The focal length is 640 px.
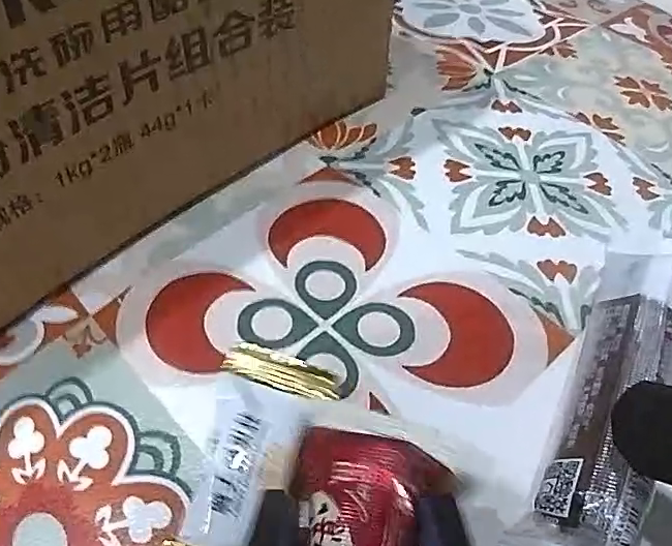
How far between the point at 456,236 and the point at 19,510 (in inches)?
5.70

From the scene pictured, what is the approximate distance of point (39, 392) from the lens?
0.515 ft

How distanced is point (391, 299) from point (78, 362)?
0.088 metres

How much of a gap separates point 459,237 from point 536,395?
57 millimetres

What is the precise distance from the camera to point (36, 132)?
14.3cm

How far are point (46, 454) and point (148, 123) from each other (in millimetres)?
92

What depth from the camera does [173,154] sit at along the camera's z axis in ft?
0.596

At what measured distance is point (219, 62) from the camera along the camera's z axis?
6.78 inches

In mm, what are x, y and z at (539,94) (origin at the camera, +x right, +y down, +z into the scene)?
(82, -75, 246)

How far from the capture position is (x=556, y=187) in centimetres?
20.6

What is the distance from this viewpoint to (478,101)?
240mm

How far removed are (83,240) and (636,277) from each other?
155 mm

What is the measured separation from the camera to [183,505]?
0.446 ft

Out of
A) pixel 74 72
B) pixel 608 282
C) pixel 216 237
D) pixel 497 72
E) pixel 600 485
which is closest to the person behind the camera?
pixel 600 485

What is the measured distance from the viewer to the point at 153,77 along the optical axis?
0.159 m

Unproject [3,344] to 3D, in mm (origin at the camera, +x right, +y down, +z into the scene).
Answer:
(-98, 19, 168)

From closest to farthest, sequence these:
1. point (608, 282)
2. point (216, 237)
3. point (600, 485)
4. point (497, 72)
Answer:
1. point (600, 485)
2. point (608, 282)
3. point (216, 237)
4. point (497, 72)

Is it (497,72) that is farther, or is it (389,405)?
(497,72)

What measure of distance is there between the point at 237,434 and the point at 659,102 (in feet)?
0.739

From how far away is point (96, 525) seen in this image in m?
0.132

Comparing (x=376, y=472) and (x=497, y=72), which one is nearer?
(x=376, y=472)

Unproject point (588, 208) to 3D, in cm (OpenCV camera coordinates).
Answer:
(8.3, -2.3, 19.9)

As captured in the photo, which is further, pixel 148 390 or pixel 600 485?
pixel 148 390
